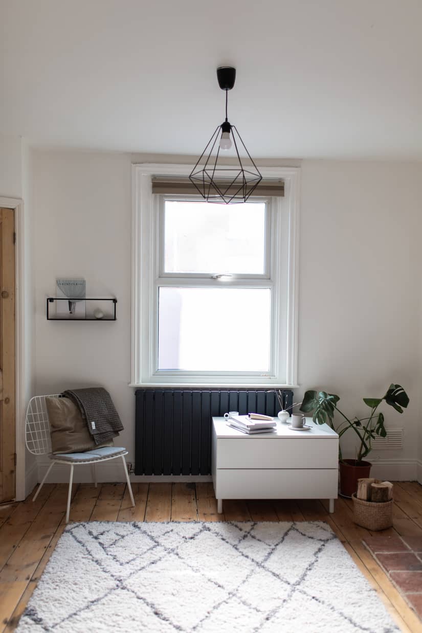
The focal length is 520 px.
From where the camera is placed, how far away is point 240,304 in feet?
13.4

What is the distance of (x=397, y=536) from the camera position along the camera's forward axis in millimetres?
3119

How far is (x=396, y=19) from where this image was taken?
199 cm

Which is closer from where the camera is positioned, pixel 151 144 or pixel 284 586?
pixel 284 586

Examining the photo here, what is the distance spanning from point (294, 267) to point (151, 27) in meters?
2.23

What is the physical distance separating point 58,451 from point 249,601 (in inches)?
64.8

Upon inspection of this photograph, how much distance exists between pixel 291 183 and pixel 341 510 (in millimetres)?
2365

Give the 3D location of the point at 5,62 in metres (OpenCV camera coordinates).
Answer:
(-0.93, -1.15, 2.36)

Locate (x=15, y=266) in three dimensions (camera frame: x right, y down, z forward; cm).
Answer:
(-131, -33, 350)

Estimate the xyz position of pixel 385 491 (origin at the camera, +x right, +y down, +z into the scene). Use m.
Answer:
(1.08, 1.08, 3.21)

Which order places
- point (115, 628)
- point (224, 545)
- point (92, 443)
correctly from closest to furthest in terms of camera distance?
point (115, 628), point (224, 545), point (92, 443)

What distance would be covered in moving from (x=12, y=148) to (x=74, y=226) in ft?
2.22

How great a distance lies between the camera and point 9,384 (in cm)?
351

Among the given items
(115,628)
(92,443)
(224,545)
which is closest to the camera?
(115,628)

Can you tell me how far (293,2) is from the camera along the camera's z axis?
1.87 meters

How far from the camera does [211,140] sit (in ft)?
11.5

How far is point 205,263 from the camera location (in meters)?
4.05

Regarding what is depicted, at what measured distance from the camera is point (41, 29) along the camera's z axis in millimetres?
2082

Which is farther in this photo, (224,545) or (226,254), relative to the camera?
(226,254)

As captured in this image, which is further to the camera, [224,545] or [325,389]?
[325,389]

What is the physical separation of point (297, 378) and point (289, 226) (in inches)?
45.8

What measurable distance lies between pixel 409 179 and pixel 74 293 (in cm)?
267

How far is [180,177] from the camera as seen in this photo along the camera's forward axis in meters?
3.94
